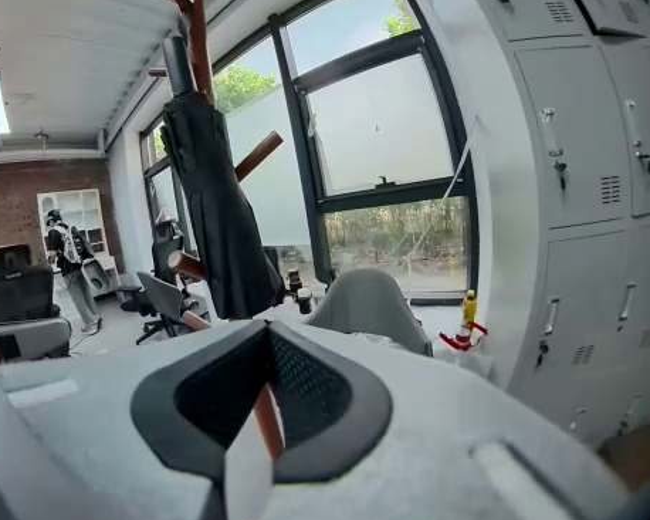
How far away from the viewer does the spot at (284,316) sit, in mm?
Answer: Approximately 1431 millimetres
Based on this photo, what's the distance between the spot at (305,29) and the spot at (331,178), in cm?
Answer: Approximately 111.9 centimetres
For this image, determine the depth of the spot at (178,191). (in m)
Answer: Approximately 1.915 metres
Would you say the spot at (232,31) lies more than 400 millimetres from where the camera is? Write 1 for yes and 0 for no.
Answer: 1
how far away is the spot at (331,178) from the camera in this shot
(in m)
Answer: Approximately 1.312 metres
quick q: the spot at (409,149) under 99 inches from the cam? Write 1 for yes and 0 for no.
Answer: 1
